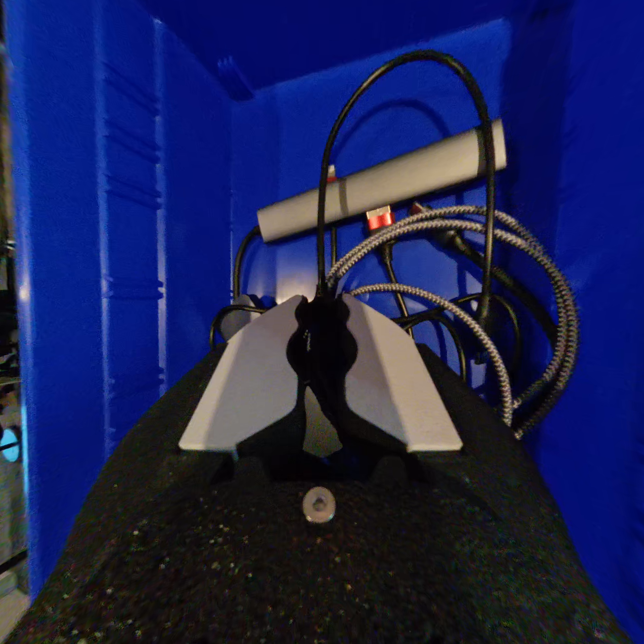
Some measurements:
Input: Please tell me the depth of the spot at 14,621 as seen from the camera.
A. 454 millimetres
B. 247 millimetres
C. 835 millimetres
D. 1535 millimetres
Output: D.
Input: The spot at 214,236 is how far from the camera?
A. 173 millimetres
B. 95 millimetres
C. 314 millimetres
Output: A.
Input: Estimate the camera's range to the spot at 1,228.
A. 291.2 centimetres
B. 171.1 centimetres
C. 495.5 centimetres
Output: B.
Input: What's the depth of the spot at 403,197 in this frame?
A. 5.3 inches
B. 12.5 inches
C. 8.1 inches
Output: A.
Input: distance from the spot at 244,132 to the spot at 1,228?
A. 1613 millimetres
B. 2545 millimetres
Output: B.
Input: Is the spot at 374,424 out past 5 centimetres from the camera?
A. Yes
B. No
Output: A.
